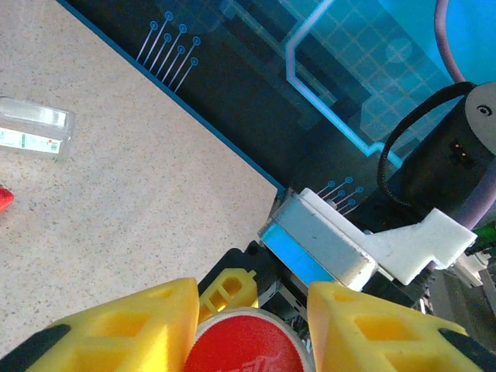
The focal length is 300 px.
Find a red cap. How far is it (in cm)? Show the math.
Location: (242, 342)
Opposite edges: (196, 342), (300, 342)
Size in pixels = 300 − 196 = 104 px
Actual size ≈ 3.0 cm
Depth = focal length × actual size / size in pixels = 300 × 3.0 / 104 = 8.7 cm
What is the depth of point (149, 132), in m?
0.586
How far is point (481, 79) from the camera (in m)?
0.526
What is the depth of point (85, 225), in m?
0.414
